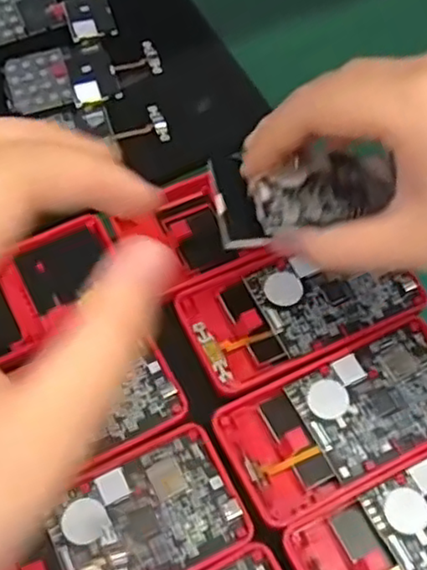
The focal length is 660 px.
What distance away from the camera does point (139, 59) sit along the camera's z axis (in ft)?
1.732

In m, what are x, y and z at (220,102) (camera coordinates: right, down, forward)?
(0.006, -0.133, 0.498)

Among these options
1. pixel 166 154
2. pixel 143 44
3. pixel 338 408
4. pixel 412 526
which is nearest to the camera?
pixel 412 526

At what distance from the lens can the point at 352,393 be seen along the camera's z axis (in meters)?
0.312

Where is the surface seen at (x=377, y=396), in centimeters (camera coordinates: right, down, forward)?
(7.9, 5.5, 31.2)

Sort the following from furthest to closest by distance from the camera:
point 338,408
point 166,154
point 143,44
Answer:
point 143,44 > point 166,154 > point 338,408

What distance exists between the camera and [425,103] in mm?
224

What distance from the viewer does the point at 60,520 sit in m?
0.289

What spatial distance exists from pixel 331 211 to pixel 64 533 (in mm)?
182

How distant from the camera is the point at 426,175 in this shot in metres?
0.232

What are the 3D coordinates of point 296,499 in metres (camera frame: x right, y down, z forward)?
(0.038, 0.097, 0.287)

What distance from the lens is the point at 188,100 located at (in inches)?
19.86

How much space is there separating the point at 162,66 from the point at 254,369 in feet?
0.969

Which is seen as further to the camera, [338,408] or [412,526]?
[338,408]

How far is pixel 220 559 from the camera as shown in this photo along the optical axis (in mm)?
277

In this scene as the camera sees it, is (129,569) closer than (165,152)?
Yes

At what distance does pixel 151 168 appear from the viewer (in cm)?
47.2

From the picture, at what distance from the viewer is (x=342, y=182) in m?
0.297

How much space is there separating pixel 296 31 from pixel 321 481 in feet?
2.741

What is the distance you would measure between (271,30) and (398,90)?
2.677 ft

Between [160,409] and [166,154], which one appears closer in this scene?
[160,409]

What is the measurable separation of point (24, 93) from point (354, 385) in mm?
350

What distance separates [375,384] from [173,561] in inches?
4.96
